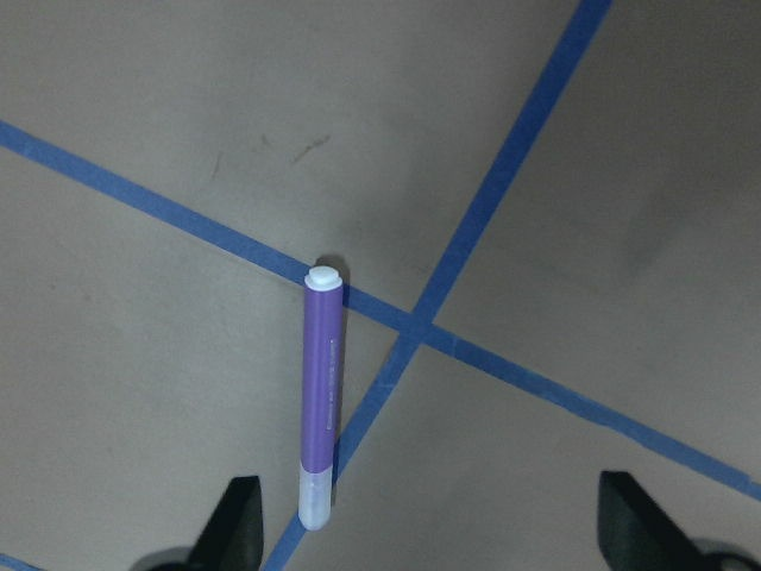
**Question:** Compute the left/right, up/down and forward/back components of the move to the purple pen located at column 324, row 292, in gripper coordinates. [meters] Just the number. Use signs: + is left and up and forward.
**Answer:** 0.037, 0.049, 0.066

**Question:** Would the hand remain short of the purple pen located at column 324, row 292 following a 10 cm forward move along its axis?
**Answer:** No

